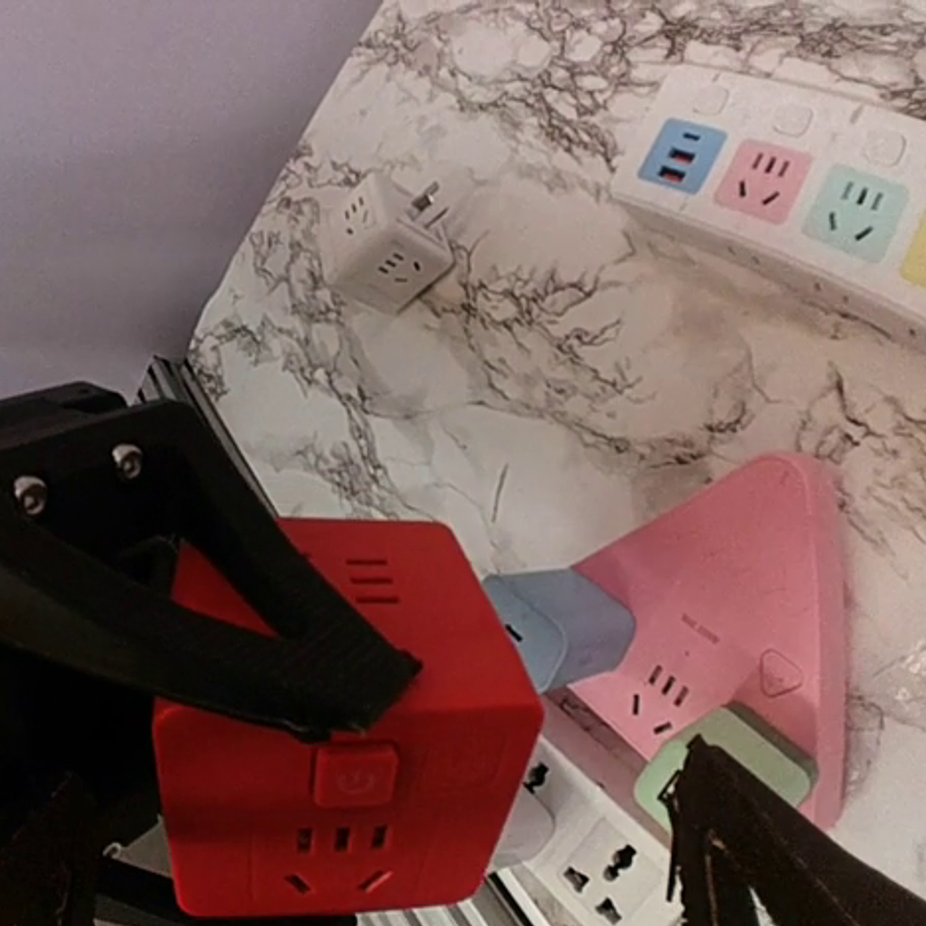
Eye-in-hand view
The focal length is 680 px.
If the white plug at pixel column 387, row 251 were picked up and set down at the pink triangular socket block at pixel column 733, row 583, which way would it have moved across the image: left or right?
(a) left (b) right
(b) right
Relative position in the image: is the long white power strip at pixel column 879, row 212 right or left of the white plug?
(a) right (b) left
(a) right
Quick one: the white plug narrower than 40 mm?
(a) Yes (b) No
(b) No
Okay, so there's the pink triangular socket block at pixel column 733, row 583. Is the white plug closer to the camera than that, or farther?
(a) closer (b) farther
(b) farther
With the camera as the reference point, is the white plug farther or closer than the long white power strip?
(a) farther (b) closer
(a) farther
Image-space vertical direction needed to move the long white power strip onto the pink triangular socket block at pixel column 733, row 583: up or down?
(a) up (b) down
(b) down
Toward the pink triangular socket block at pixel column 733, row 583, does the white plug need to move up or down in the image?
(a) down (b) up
(a) down
